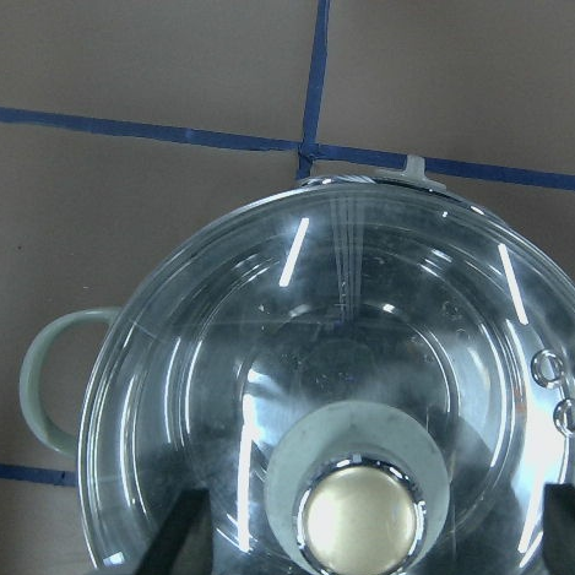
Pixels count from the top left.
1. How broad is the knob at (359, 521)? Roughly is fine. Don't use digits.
four centimetres
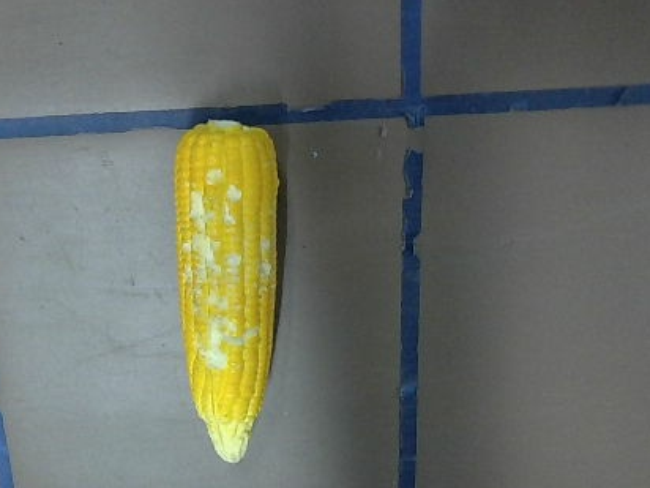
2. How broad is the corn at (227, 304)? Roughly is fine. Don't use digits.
five centimetres
